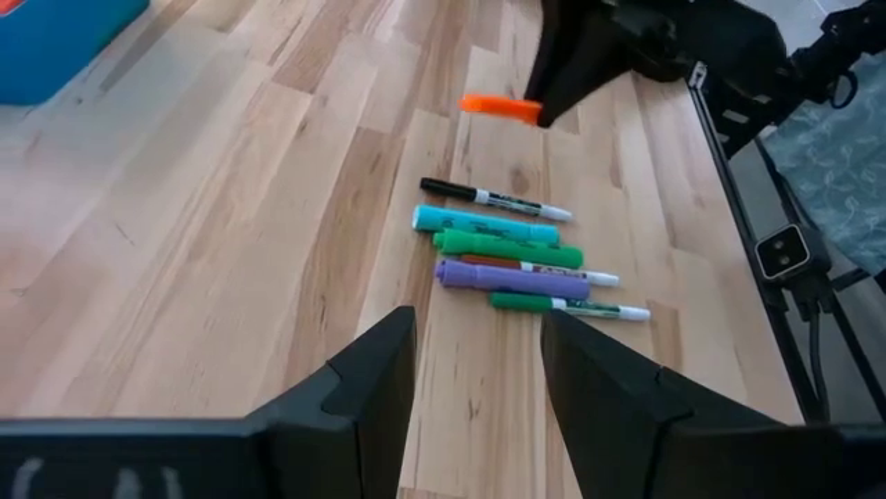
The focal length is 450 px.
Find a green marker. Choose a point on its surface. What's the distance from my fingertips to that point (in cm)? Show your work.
Where the fingertips would meet: at (487, 332), depth ≈ 11.0 cm
Green marker: at (453, 241), depth ≈ 33.4 cm
Forward = object depth − fingertip depth = 33.4 − 11.0 = 22.4 cm
Right of the fingertips ≈ -0.4 cm
Down from the fingertips ≈ -2.8 cm
Total distance = √(forward² + right² + down²) = √(22.4² + (-0.4)² + (-2.8)²) = 22.6 cm
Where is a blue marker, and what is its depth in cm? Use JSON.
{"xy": [435, 219], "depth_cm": 33.9}
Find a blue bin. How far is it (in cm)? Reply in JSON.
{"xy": [57, 32], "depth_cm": 30.2}
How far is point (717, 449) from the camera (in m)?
0.05
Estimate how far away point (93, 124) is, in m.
0.31
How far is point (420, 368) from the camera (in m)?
0.29
